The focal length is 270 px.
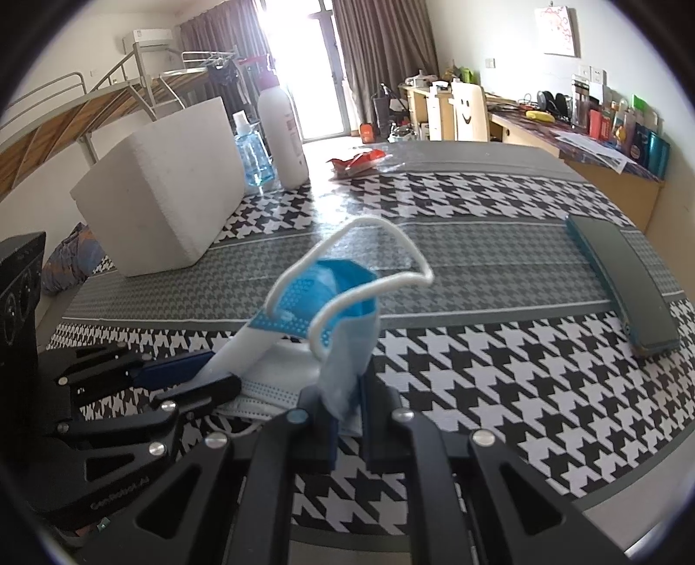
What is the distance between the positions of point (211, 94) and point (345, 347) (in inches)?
170.13

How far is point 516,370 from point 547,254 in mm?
120

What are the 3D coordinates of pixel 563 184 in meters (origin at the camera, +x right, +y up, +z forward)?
(0.306, 0.159, 0.261)

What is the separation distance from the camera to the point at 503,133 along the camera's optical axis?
0.667 metres

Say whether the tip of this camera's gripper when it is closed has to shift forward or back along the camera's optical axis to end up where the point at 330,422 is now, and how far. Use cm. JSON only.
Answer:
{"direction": "back", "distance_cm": 5.2}

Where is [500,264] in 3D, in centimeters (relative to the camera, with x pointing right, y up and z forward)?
(11.6, 2.5, 18.0)

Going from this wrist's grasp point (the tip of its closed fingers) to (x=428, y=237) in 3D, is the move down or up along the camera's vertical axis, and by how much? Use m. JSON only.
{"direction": "up", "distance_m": 0.086}

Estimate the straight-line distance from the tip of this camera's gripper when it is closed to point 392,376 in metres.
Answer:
0.025

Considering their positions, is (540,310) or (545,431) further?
(540,310)

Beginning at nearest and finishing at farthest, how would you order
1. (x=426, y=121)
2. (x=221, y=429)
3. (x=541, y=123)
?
(x=221, y=429)
(x=541, y=123)
(x=426, y=121)

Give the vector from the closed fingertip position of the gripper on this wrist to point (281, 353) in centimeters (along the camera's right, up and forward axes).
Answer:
(-3.9, 0.4, 1.8)

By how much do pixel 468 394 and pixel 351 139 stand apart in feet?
12.152

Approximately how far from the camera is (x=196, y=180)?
0.793 feet

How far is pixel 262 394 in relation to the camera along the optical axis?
0.136m

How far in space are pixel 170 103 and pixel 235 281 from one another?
2.194 metres

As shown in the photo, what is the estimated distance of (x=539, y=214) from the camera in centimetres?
21.7

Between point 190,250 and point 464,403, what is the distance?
27.8 cm

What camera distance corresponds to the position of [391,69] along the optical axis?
8.020ft

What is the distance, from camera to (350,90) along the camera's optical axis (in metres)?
2.730

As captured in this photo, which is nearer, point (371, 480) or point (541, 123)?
point (371, 480)

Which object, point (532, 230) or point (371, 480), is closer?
point (371, 480)

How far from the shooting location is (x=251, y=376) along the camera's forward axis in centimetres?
14.2

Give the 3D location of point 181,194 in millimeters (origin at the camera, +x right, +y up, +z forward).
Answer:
(-172, 105, 220)

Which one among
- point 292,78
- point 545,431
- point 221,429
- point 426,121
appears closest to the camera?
point 545,431

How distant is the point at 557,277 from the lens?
0.521 ft

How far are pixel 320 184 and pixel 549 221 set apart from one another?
0.929 feet

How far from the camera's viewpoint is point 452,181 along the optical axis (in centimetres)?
28.4
